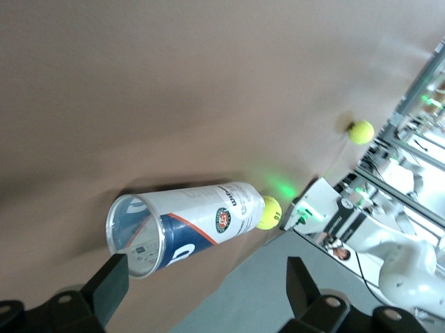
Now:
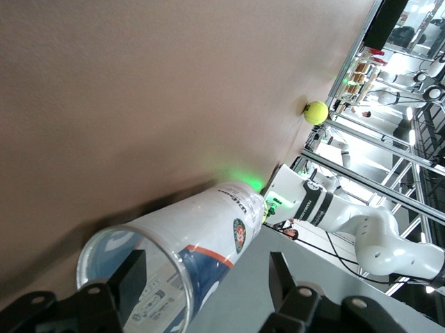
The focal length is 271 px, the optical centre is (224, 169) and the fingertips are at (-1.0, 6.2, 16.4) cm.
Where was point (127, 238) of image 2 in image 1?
[143, 208]
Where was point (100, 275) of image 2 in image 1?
[122, 230]
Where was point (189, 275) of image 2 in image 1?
[166, 233]
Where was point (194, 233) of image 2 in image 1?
[178, 207]
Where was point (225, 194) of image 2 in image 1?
[221, 189]
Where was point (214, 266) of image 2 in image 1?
[191, 233]
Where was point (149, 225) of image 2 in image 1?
[149, 196]
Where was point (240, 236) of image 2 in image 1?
[222, 220]
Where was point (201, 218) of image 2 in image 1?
[188, 200]
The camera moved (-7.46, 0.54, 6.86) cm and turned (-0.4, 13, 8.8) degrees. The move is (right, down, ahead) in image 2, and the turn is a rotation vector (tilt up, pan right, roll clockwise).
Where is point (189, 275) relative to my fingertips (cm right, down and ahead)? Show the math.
In image 1: (166, 233)
Lens distortion: small
With the camera's turn undone = (166, 233) rotated by (0.4, -13, -8.8) degrees = (109, 249)
Disparity in x = 109 − 189 = -80 px
Pixels from centre = 109 − 224 = -115 px
Depth = (focal length × move right − pixels from centre × move ahead) ÷ disparity = (271 × (-7.46) − (-115) × 6.86) ÷ (-80) = (-2021.66 − (-788.9)) ÷ (-80) = -1232.76 ÷ (-80) = 15.4 cm
Right of the camera = (x − centre x) × depth ÷ focal length = (189 − 224) × 15.4 ÷ 271 = -2.0 cm
Down from the camera = (y − centre y) × depth ÷ focal length = (275 − 169) × 15.4 ÷ 271 = 6.0 cm
From the fingertips = (right, down, depth) − fingertips = (-2.0, 6.0, 15.4) − (-1.0, 6.2, 16.4) = (-1.0, -0.2, -1.0) cm
Between the fingers? yes
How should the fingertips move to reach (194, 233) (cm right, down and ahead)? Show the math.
In image 1: (178, 207)
Lens distortion: small
With the camera's turn undone = (178, 207) rotated by (0.4, -13, -8.8) degrees = (118, 219)
Disparity in x = 118 − 194 = -76 px
Pixels from centre = 118 − 224 = -106 px
Depth = (focal length × move right − pixels from centre × move ahead) ÷ disparity = (271 × (-7.46) − (-106) × 6.86) ÷ (-76) = (-2021.66 − (-727.16)) ÷ (-76) = -1294.5 ÷ (-76) = 17.0 cm
Right of the camera = (x − centre x) × depth ÷ focal length = (194 − 224) × 17.0 ÷ 271 = -1.9 cm
Down from the camera = (y − centre y) × depth ÷ focal length = (233 − 169) × 17.0 ÷ 271 = 4.0 cm
From the fingertips = (right, down, depth) − fingertips = (-1.9, 4.0, 17.0) − (-1.0, 6.2, 16.4) = (-0.9, -2.2, 0.6) cm
Between the fingers? no
